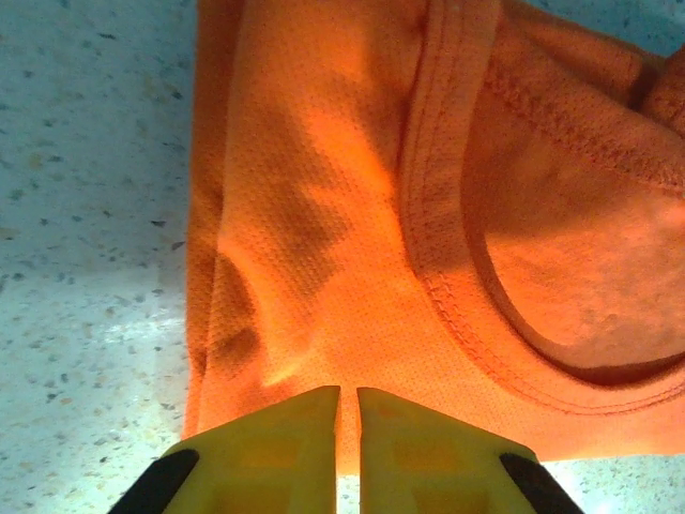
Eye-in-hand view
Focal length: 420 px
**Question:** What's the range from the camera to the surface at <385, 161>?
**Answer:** 8.8 cm.

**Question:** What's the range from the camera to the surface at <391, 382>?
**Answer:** 11.1 cm.

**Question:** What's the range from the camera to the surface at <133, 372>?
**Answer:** 12.1 cm.

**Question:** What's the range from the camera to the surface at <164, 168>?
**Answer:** 10.5 cm.

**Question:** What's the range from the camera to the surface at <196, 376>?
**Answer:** 10.9 cm.

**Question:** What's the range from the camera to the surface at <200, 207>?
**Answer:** 9.6 cm.

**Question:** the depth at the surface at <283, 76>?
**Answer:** 8.1 cm.

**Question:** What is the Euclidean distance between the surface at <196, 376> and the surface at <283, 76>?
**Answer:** 7.7 cm.

